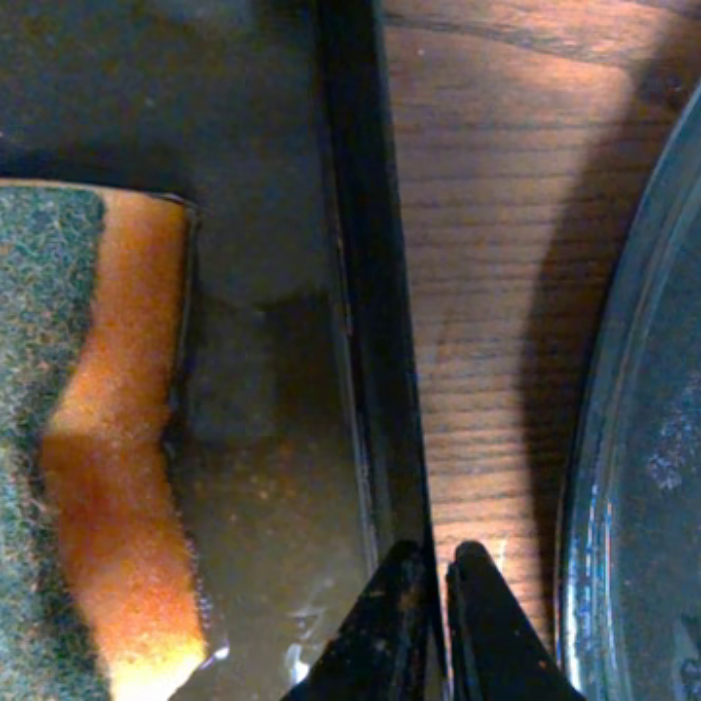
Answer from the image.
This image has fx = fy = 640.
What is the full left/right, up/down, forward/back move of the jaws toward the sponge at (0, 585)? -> Left by 2.7 inches / down by 0.2 inches / forward by 0.1 inches
